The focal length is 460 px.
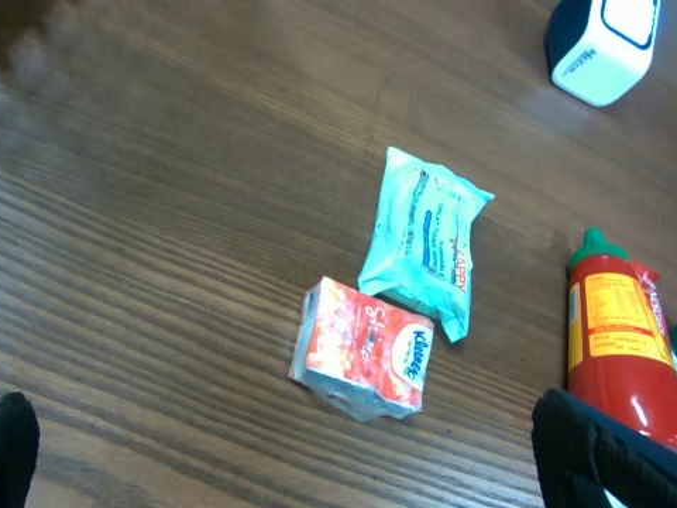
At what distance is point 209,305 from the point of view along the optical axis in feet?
0.80

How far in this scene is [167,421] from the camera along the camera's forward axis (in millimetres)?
210

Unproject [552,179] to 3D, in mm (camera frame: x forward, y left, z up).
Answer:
(445, -198, 69)

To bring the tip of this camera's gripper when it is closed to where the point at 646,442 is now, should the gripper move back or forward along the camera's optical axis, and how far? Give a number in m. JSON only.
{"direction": "back", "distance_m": 0.021}

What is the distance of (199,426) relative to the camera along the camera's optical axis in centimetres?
21.6

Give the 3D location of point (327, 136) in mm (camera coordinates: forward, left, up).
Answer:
(336, 9, 86)

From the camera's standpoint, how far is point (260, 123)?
1.024ft

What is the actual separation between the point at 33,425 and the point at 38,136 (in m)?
0.21

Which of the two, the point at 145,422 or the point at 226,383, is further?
the point at 226,383

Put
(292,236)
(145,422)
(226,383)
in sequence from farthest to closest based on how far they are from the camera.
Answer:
(292,236) → (226,383) → (145,422)

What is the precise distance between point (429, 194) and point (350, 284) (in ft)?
0.27

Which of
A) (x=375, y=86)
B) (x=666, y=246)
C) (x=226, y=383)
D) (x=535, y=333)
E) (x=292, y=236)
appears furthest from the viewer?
(x=666, y=246)

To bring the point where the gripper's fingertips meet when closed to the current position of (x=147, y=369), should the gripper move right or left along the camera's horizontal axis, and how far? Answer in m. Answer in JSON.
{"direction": "left", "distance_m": 0.083}

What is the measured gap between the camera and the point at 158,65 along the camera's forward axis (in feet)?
0.96

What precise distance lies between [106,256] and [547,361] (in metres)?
0.30

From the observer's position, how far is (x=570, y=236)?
0.42 meters

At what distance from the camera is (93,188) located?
0.24 m

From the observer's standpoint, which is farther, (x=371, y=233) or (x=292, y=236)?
(x=371, y=233)

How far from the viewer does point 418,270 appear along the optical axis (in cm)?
28.2

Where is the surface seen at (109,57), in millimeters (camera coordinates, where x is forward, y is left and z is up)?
(278, 146, 126)

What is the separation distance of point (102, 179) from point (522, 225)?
323mm

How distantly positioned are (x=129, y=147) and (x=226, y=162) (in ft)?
0.19

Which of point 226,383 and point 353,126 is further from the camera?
point 353,126

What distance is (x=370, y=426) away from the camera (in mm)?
257

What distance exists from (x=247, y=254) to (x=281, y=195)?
0.05 meters

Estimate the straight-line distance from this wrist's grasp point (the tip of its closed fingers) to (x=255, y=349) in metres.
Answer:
0.15

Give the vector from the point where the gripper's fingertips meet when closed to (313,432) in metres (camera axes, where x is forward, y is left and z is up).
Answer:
(0.147, 0.003, -0.060)
